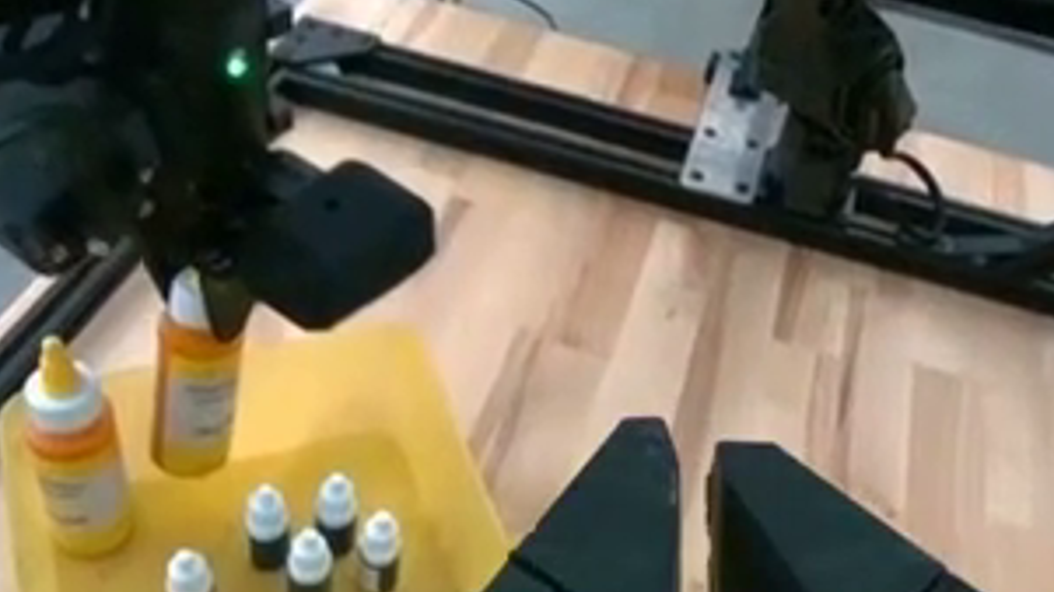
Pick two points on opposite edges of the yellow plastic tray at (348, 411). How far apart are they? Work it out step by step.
True size ≈ 21.2 cm
Edge pixels: (13, 551), (487, 499)
Size in the image = √((487 - 13)² + (551 - 499)²) = 477 px
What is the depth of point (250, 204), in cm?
38.9
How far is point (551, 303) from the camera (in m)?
0.675
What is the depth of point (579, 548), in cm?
7.7
